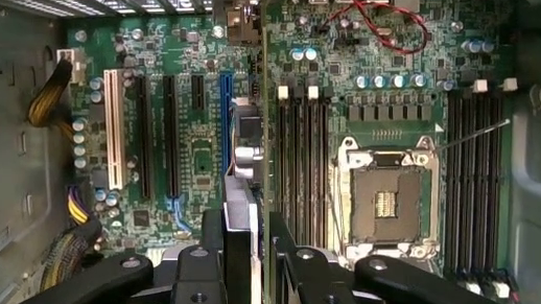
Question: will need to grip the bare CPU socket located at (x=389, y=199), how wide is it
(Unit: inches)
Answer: 1.9

